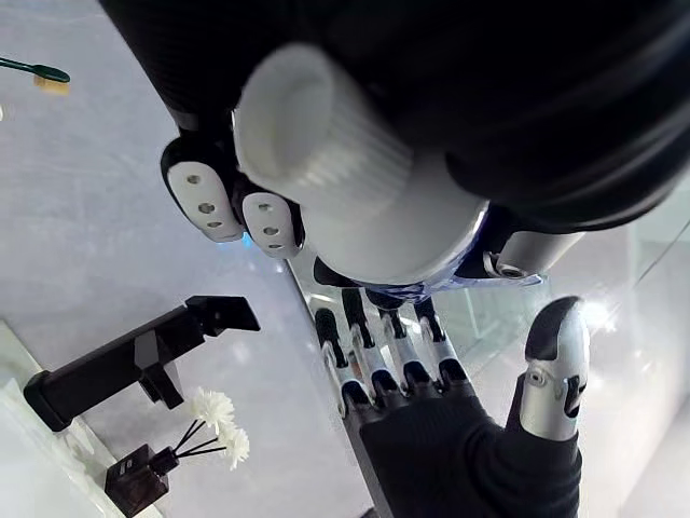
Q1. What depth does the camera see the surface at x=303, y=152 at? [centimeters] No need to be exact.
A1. 6 centimeters

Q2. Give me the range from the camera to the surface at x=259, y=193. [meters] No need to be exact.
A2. 0.09 meters

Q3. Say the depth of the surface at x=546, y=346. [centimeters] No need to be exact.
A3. 10 centimeters

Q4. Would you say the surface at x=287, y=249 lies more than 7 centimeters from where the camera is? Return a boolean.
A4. true

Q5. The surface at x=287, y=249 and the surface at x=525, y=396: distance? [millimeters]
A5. 93 millimeters

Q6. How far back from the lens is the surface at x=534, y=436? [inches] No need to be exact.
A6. 4 inches

